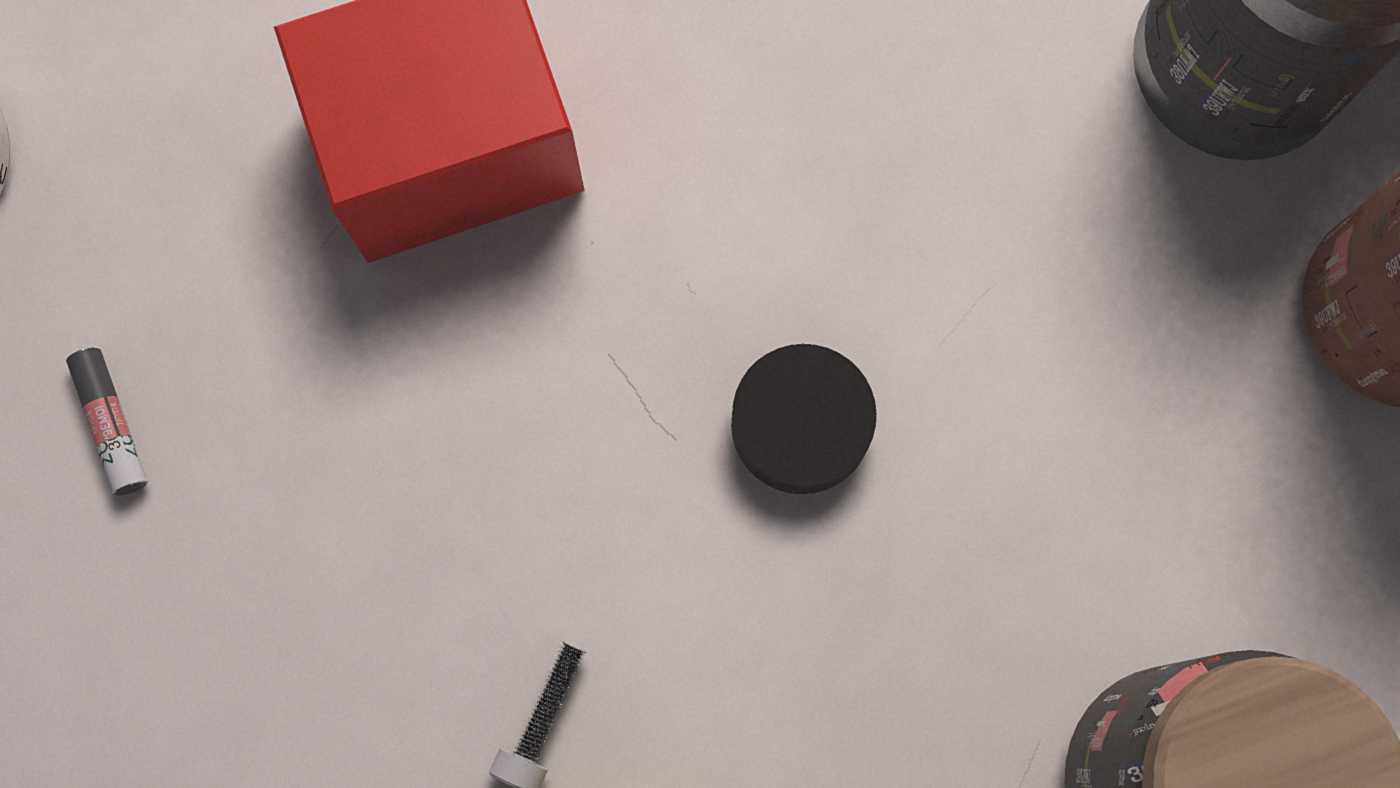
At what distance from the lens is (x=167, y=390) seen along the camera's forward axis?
53.6 cm

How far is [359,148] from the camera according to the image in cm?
49.2

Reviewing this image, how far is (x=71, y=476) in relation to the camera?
53.0 cm

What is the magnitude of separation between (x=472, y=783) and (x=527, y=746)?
2.2 cm

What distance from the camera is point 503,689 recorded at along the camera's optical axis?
0.518 meters

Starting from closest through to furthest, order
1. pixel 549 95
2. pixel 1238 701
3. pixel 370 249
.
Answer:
pixel 1238 701 → pixel 549 95 → pixel 370 249

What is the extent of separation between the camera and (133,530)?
0.527 m

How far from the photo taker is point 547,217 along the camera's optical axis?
1.793 ft

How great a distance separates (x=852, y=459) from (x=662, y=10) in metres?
0.157

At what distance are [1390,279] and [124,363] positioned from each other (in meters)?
0.363

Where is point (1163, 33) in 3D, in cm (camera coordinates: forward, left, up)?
(52.2, -13.6, 10.6)

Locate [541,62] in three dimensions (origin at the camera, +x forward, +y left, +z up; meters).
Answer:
(0.498, 0.044, 0.093)

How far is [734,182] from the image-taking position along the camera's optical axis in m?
0.549

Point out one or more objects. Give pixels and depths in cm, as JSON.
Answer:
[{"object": "block", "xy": [429, 116], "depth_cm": 49.4}, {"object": "cap", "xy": [803, 418], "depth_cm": 51.6}]

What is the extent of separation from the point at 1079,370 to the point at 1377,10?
138 mm

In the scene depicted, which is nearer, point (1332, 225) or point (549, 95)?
point (549, 95)

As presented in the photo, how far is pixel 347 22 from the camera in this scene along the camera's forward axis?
1.640 feet

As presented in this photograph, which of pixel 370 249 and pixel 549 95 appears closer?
pixel 549 95
